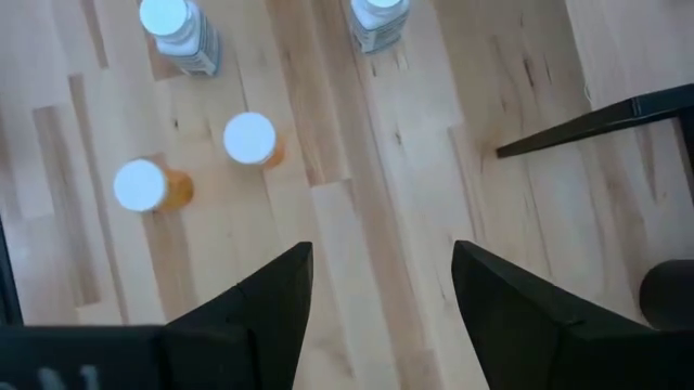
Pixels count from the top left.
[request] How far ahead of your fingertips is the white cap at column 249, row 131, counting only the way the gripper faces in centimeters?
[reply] The white cap at column 249, row 131: 20.7 cm.
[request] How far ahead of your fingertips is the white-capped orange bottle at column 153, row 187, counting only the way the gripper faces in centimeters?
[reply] The white-capped orange bottle at column 153, row 187: 18.7 cm.
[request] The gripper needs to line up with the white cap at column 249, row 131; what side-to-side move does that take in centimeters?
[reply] Just about 9.8 cm left.
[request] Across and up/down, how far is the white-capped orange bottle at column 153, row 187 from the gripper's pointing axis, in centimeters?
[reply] It's 18.1 cm left and 4.1 cm down in the gripper's frame.
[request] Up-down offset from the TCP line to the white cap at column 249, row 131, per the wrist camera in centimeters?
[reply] 0.3 cm up.
